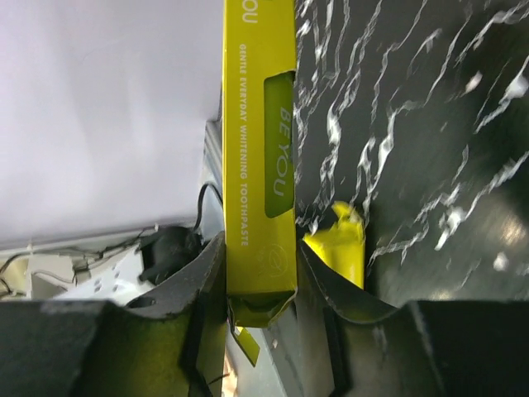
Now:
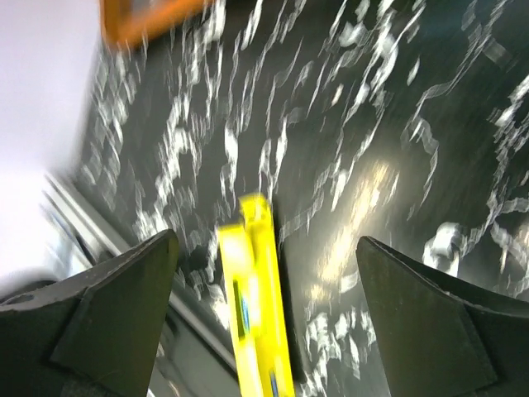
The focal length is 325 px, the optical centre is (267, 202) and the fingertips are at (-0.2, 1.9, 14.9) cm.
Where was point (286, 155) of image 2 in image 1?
[391, 156]
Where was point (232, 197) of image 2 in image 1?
[329, 186]
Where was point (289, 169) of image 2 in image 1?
[392, 177]
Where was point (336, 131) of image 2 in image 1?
[464, 137]
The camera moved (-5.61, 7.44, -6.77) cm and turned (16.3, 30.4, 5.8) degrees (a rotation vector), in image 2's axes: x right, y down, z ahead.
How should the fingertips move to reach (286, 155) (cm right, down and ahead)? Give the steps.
Same point in image 1: (391, 156)
Lens distortion: small
Without the rotation = (391, 156) rotated by (-16.3, -30.4, -5.8) degrees = (211, 248)
Shift in y = 248 - 155 = 93 px
Pixels from centre = 248 - 202 = 46 px
Depth = (focal length × move down - pixels from centre × move ahead) / shift = (325 × 7.44 - 46 × (-6.77)) / 93 = (2418 - (-311.42)) / 93 = 2729.42 / 93 = 29.3 cm
Right of the camera = (x - centre x) × depth / focal length = (286 - 267) × 29.3 / 325 = 1.7 cm
Down from the camera = (y - centre y) × depth / focal length = (155 - 202) × 29.3 / 325 = -4.2 cm
Offset = (right, down, depth) - fingertips = (1.7, -4.2, 29.3) - (-0.2, 1.9, 14.9) = (1.9, -6.1, 14.4) cm
Would the fingertips close on that exact spot? no
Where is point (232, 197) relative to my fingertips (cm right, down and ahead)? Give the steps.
Same point in image 1: (329, 186)
Lens distortion: small
Without the rotation = (329, 186) rotated by (-16.3, -30.4, -5.8) degrees = (153, 286)
Shift in y = 286 - 197 = 89 px
Pixels from centre = 286 - 202 = 84 px
Depth = (focal length × move down - pixels from centre × move ahead) / shift = (325 × 7.44 - 84 × (-6.77)) / 89 = (2418 - (-568.68)) / 89 = 2986.68 / 89 = 33.6 cm
Right of the camera = (x - centre x) × depth / focal length = (232 - 267) × 33.6 / 325 = -3.6 cm
Down from the camera = (y - centre y) × depth / focal length = (197 - 202) × 33.6 / 325 = -0.5 cm
Offset = (right, down, depth) - fingertips = (-3.6, -0.5, 33.6) - (-0.2, 1.9, 14.9) = (-3.4, -2.4, 18.7) cm
Would the fingertips close on that exact spot? no
